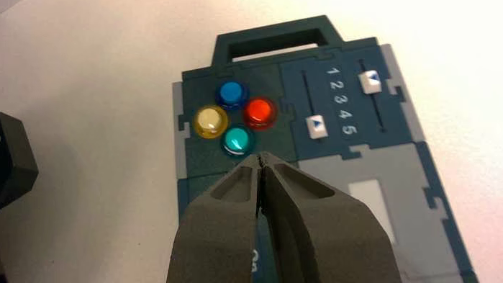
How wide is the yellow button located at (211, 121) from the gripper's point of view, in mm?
I'd put it at 32 mm.

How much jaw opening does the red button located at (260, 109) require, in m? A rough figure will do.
My estimate is 0.03 m.

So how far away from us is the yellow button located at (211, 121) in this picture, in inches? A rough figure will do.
Maybe 11 in.

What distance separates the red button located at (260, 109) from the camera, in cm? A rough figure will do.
Close to 28 cm.

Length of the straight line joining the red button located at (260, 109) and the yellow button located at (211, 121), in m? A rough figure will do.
Approximately 0.05 m.

